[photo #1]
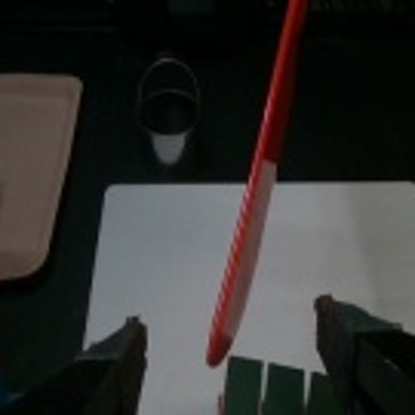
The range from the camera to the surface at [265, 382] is 0.255m.
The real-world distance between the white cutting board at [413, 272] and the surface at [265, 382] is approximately 0.157m.
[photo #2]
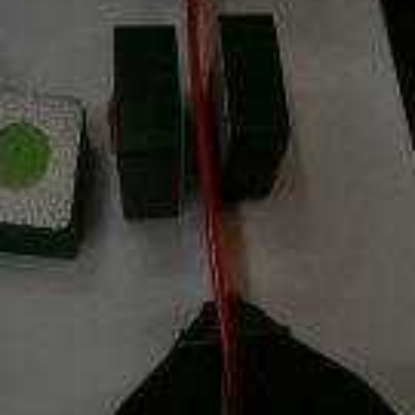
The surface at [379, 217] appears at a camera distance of 0.182m.
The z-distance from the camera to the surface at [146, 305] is 0.163m.
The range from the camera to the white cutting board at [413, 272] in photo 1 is 0.349m.
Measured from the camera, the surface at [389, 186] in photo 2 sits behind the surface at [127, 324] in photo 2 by 0.025m.
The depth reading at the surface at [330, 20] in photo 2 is 0.203m.
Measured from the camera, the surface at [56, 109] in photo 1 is 0.451m away.
